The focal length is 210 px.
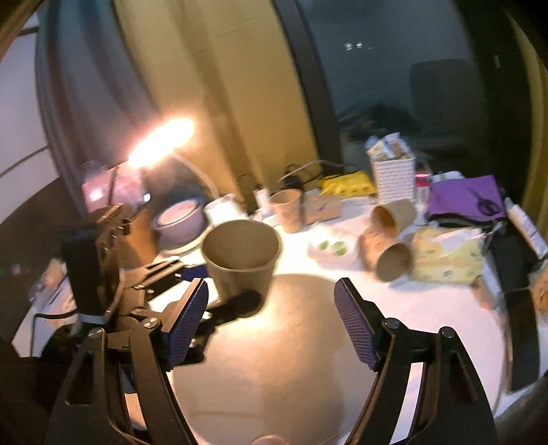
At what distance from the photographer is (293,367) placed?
228 mm

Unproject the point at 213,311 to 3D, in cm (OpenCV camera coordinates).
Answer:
(-4.7, 6.9, 15.7)

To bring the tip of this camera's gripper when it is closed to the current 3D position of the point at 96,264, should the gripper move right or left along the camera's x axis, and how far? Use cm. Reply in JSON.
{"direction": "left", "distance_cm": 12.7}

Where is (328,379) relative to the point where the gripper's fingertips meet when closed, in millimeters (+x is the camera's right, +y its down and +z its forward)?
(67, 150, 70)

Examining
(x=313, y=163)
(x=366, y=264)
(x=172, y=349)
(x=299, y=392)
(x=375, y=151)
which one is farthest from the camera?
(x=313, y=163)

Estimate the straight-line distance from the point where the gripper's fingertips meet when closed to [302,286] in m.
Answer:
0.229

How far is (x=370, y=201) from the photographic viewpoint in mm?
478

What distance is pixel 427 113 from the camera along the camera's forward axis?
18.33 inches

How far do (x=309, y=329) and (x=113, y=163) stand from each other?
2.446 ft

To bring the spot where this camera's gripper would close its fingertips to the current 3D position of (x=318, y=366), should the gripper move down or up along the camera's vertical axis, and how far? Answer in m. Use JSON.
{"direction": "down", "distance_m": 0.141}

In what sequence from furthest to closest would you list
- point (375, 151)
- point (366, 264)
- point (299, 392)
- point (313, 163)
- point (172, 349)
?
point (313, 163) > point (375, 151) > point (366, 264) > point (299, 392) > point (172, 349)

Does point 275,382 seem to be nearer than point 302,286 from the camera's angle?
Yes

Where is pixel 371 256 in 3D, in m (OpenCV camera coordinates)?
(0.152, 0.046, 0.295)

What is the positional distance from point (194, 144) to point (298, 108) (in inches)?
10.81

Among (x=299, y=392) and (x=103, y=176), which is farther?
(x=103, y=176)

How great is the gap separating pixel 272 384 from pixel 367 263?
0.811ft

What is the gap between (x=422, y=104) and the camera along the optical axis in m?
0.454

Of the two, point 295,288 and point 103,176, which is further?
point 103,176

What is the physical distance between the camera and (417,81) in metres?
0.408

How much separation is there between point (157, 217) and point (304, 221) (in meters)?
0.429

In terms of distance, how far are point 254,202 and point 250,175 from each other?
3.00 inches

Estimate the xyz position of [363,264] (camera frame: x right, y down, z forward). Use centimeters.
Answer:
(16.0, 6.8, 33.9)

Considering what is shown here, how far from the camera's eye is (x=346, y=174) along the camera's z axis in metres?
0.523

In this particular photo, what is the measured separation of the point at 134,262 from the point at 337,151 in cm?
66.3

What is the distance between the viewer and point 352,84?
17.85 inches

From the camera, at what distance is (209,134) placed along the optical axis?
18.62 inches

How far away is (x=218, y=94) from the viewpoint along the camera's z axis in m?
0.425
